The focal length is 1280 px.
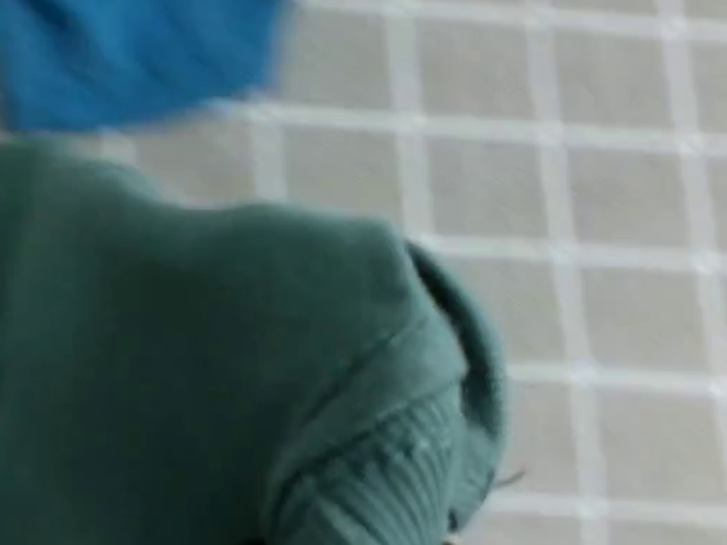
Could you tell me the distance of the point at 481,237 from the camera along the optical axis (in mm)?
383

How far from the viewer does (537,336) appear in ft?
1.242

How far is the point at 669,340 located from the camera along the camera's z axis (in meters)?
0.387

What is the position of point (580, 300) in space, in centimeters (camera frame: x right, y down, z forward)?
(6.4, 0.8, 38.4)

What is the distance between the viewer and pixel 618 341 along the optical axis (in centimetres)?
38.3

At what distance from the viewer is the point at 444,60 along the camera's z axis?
0.397 metres

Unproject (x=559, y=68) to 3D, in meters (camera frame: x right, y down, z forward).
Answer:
(0.061, -0.063, 0.404)

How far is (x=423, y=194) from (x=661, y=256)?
75 millimetres

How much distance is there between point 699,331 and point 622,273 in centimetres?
2.8

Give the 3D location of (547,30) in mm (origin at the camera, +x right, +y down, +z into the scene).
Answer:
(57, -76, 407)

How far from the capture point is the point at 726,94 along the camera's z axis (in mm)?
414

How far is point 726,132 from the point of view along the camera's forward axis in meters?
0.410

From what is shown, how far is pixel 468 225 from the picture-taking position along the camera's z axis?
383 millimetres

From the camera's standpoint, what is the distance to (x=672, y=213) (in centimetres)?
39.9
